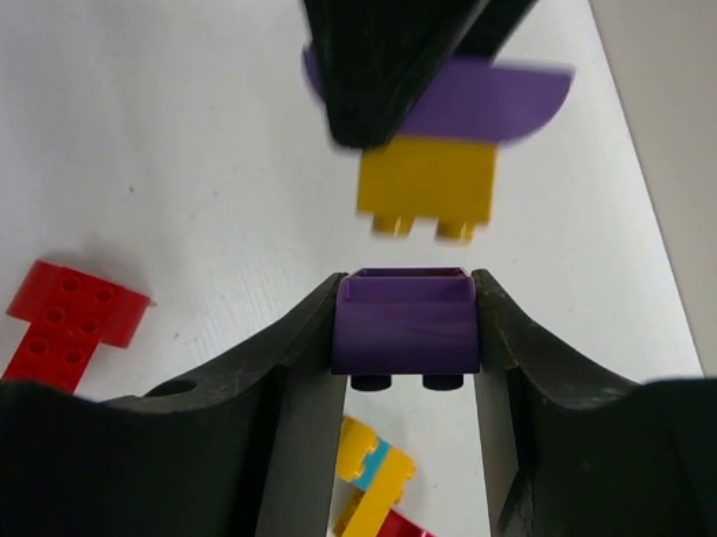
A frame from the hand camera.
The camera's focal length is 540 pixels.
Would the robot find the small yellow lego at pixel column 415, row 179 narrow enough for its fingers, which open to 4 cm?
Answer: Yep
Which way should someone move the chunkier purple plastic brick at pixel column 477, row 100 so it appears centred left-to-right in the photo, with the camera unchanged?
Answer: Left
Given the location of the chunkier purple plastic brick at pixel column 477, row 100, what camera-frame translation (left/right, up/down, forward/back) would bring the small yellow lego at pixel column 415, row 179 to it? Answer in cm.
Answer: 1.5 cm to the right, 1.8 cm up and 0.2 cm back
